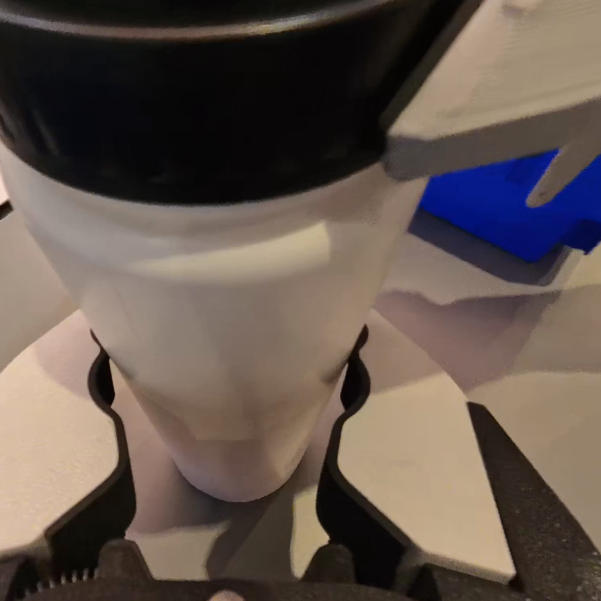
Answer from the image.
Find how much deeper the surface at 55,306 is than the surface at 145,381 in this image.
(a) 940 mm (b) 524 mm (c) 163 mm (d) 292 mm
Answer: (c)
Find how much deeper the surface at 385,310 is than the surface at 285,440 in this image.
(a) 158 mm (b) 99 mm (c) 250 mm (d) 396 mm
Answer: (a)
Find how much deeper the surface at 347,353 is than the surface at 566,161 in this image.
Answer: 22 mm
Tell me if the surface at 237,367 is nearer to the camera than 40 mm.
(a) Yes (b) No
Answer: (b)
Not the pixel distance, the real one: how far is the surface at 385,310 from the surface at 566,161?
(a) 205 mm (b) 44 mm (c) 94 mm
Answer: (a)
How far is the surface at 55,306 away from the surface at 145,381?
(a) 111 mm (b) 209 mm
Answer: (b)
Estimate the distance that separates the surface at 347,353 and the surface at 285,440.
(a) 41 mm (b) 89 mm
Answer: (a)
